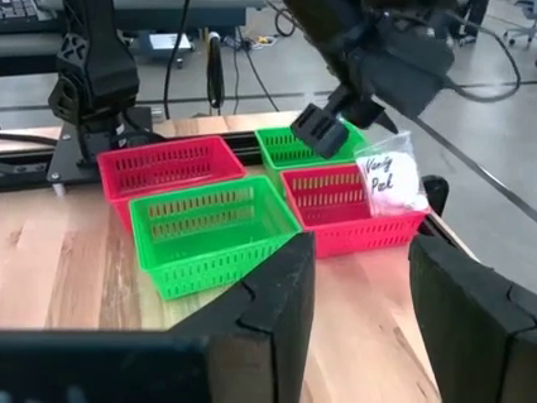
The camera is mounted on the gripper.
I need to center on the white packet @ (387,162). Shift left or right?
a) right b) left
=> a
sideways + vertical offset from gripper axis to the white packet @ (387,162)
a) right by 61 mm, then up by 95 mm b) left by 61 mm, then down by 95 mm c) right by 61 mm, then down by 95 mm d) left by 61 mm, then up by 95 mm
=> c
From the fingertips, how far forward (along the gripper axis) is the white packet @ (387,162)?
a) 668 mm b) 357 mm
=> b
